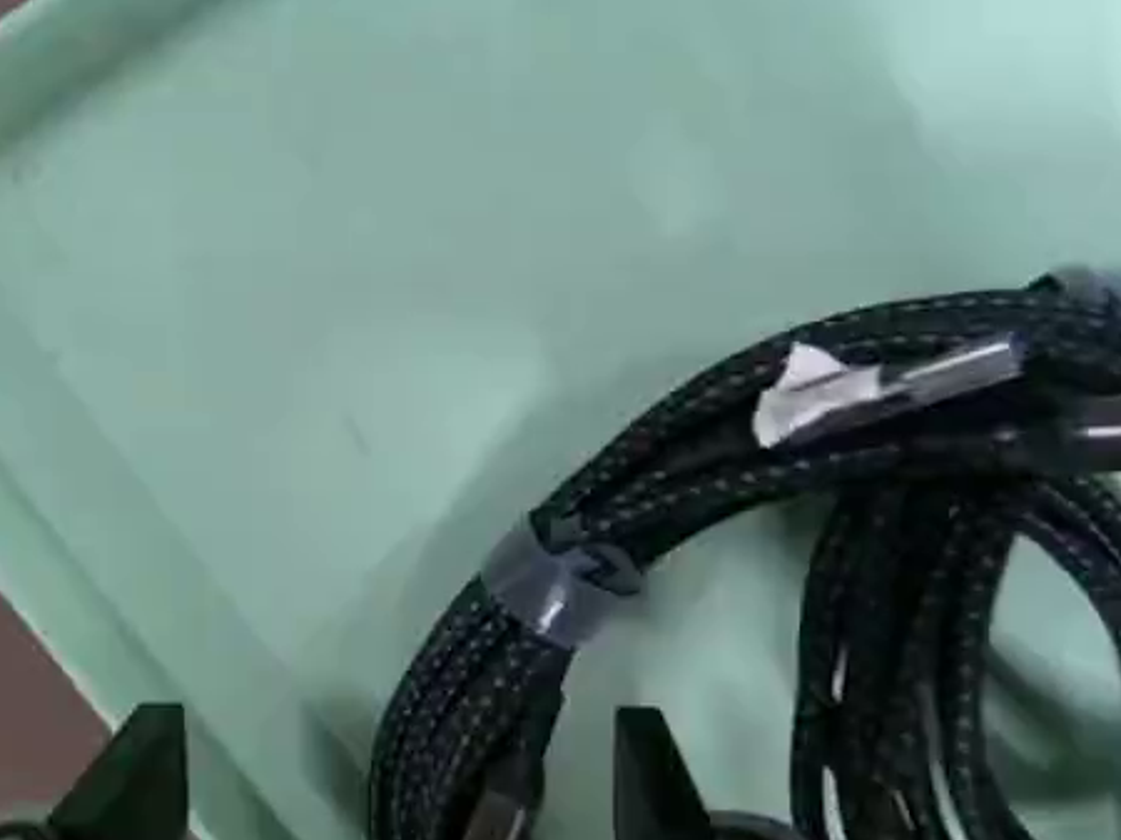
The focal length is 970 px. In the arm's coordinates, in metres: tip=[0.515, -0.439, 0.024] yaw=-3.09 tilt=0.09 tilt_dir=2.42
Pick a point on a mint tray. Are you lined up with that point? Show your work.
Mint tray: at (277, 188)
Going straight down, the gripper lands at: (404, 732)
Error right in the picture: about -0.019 m
Error up in the picture: about 0.088 m
Picture right, in the arm's axes = (cos(yaw), sin(yaw)) = (cos(-3.09), sin(-3.09)) = (-0.999, -0.052)
Picture up, in the arm's axes = (-sin(yaw), cos(yaw)) = (0.052, -0.999)
Move = error right * picture right + error up * picture up = -0.019 * (-0.999, -0.052) + 0.088 * (0.052, -0.999) = (0.024, -0.087) m
Goal = tip + move = (0.515, -0.439) + (0.024, -0.087) = (0.539, -0.526) m
Length of the move = sqrt(0.024^2 + (-0.087)^2) = 0.090 m
Lined up (within 0.02 m)? 0.090 >= 0.02, so no
